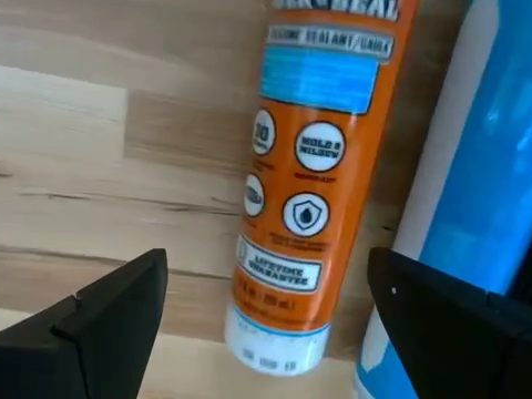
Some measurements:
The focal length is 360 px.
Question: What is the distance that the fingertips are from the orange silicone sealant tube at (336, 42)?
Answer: The gap from the gripper tips to the orange silicone sealant tube is around 71 millimeters.

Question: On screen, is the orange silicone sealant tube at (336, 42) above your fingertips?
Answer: Yes.

